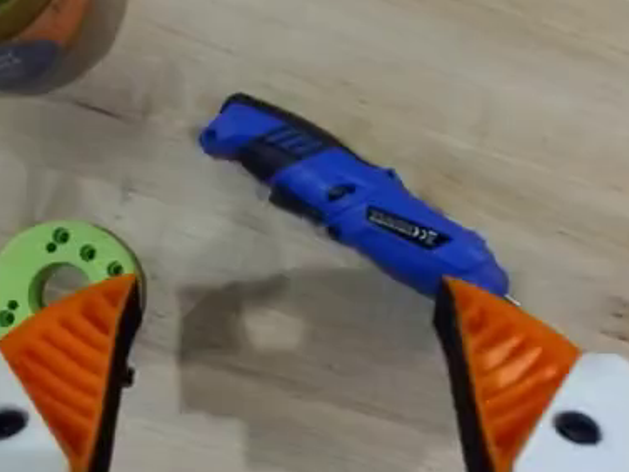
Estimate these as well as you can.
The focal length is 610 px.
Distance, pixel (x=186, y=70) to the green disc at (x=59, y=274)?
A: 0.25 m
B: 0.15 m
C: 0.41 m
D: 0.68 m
B

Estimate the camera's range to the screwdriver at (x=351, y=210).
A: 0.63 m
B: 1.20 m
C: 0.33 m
C

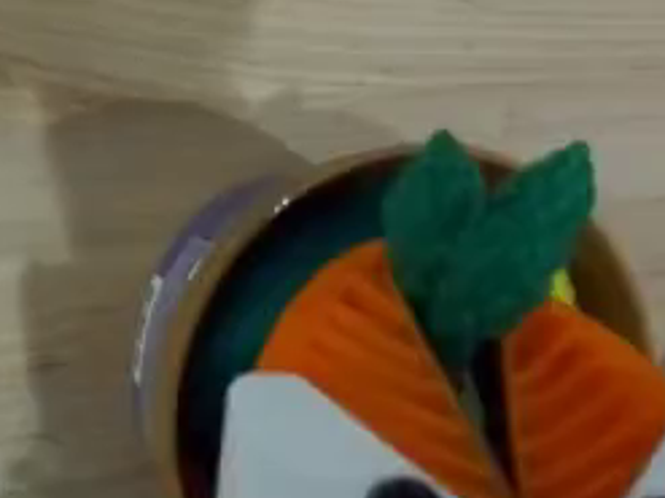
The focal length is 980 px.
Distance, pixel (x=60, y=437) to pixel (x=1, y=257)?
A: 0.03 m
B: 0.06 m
B

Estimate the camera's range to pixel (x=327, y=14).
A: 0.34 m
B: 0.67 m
A

